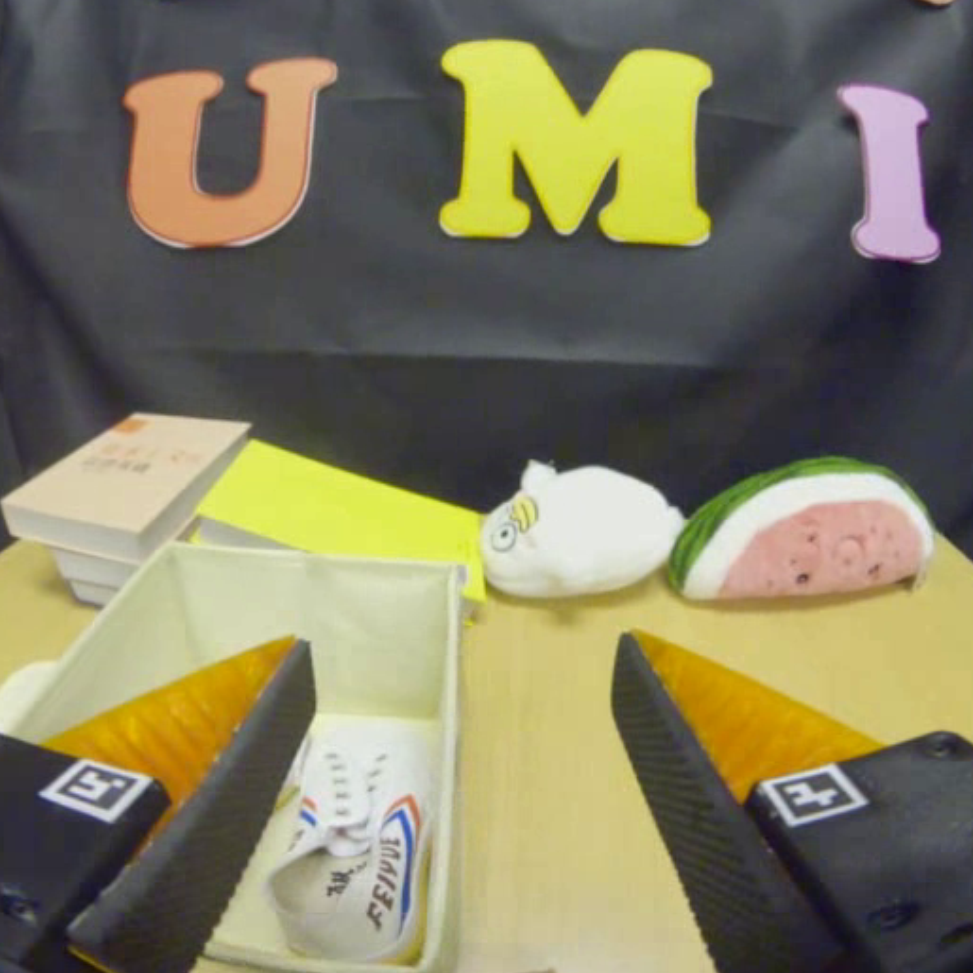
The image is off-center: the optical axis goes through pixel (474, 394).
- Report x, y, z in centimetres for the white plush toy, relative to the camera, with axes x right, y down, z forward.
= (8.8, 13.1, 51.4)
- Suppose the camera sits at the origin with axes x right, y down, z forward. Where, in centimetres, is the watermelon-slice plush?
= (30.4, 13.8, 48.7)
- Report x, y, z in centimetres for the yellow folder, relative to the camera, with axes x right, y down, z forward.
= (-12.6, 11.5, 53.7)
